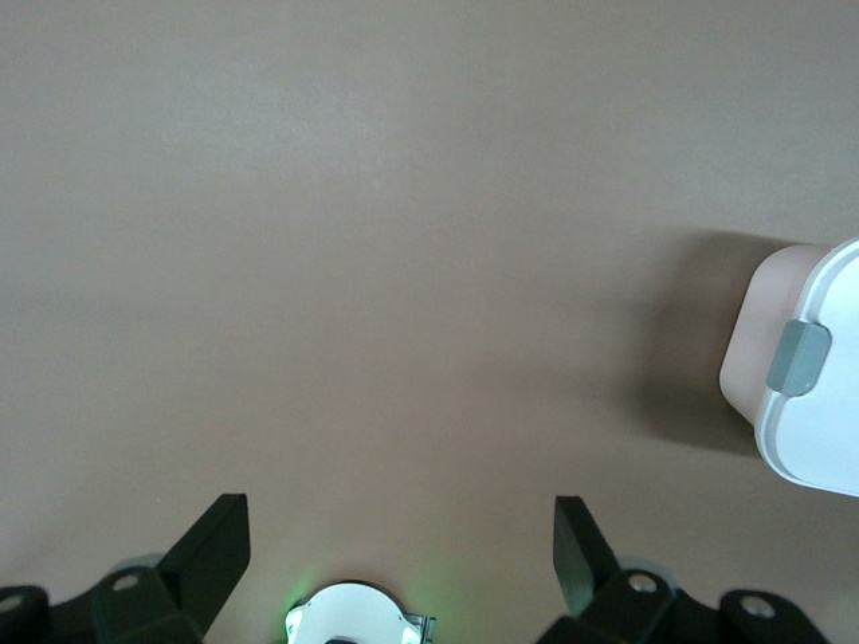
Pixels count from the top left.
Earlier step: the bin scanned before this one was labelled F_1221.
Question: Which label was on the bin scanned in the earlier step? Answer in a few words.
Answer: F_1221

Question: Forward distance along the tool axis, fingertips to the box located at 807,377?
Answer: ~0.251m

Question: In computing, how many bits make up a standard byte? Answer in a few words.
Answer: Eight bits

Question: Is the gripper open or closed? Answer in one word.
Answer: Open

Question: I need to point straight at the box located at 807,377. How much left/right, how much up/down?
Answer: right 0.310m; up 0.000m

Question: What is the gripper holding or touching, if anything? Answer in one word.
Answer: Nothing

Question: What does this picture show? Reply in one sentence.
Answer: A robot gripper with black fingers is above a plain greyish-beige surface, with a white lidded container with a grey-blue clasp partly in view at the right edge.

